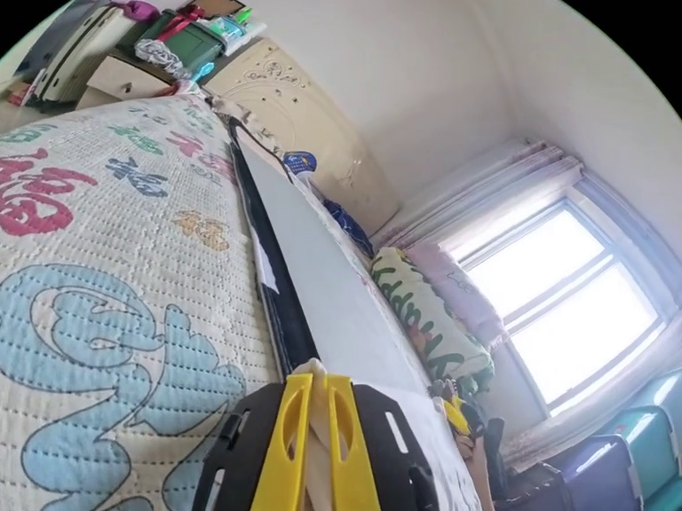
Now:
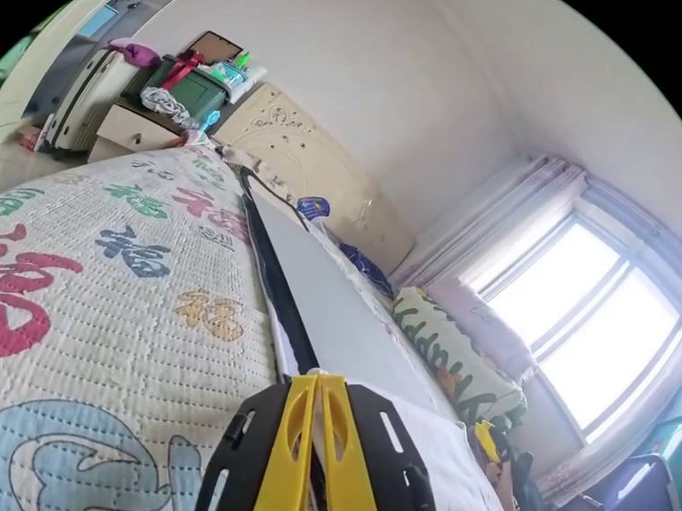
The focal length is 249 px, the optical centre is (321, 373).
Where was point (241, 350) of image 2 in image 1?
[226, 259]
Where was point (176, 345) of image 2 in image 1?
[174, 245]
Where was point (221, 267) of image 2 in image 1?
[211, 197]
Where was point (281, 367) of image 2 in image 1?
[260, 279]
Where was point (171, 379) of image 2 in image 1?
[170, 266]
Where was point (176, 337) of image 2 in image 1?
[174, 240]
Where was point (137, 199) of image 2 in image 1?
[136, 137]
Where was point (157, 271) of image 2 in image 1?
[157, 192]
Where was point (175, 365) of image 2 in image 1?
[173, 258]
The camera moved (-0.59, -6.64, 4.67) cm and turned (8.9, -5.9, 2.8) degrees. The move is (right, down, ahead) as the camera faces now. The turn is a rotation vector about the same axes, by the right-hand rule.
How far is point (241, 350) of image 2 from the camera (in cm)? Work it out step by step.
Match in image 1: (226, 259)
Lens distortion: too large to triangulate
Estimated depth ≈ 26.2 cm
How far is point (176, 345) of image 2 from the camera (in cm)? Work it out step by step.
Match in image 1: (174, 245)
Lens distortion: too large to triangulate
Estimated depth ≈ 20.3 cm
